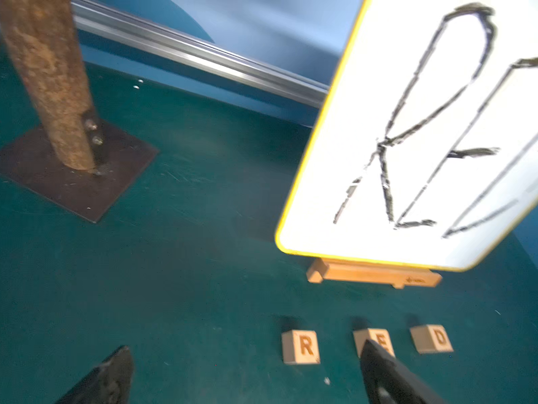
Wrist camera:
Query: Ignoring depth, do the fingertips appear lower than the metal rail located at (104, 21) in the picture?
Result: Yes.
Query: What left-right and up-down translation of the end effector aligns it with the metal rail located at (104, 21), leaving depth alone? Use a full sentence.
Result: Getting the TCP in line with the metal rail takes 0.206 m to the left and 0.176 m up.
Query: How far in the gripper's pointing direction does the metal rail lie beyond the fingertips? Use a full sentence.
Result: Projected onto the approach axis, the distance from the fingertips to the metal rail comes to 0.354 m.
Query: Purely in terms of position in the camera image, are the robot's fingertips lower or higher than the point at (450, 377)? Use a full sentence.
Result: The robot's fingertips are higher in the camera image.
